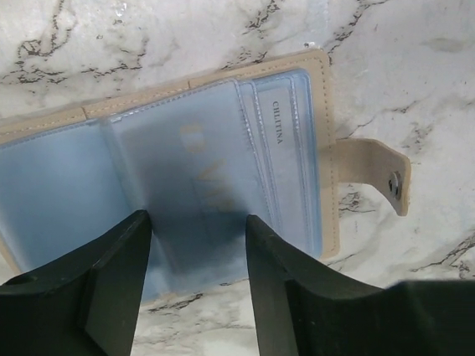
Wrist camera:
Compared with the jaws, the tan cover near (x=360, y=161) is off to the right.
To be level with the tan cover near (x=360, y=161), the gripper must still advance 22mm.
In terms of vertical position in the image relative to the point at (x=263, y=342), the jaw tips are further up.
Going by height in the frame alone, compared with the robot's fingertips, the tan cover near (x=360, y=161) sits higher.
